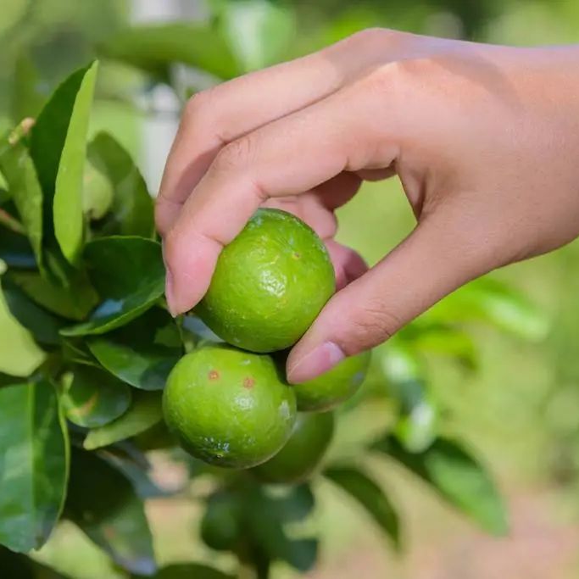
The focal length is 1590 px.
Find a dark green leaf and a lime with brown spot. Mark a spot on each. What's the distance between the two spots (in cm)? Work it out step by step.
Dark green leaf: pixel (64, 159), depth ≈ 49.8 cm
Lime with brown spot: pixel (268, 283), depth ≈ 49.5 cm
Offset across the image ≈ 7.5 cm
Depth offset = 49.8 - 49.5 = 0.3 cm
Total distance = √(offset across the image² + depth offset²) = √(7.5² + 0.3²) = 7.5 cm
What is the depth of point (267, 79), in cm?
52.2
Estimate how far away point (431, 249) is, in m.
0.506
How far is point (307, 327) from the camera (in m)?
0.504
